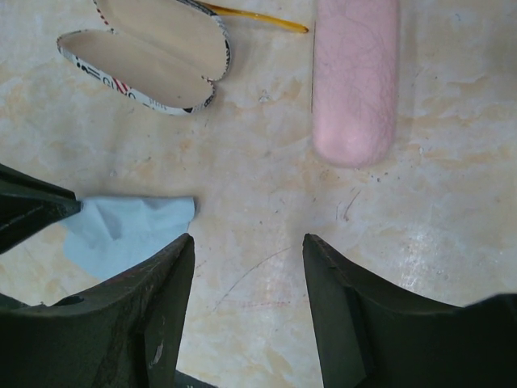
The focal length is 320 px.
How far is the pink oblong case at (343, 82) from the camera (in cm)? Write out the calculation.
Physical size: about 6.0 cm
Edges: (313, 81), (396, 84)
Size in the image = sqrt((396 - 313)^2 + (84 - 81)^2) = 83 px
Depth = focal length * physical size / size in the image = 320 * 6.0 / 83 = 23.1 cm
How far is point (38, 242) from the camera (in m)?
0.344
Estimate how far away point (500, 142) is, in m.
0.236
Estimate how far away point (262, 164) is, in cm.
28.3
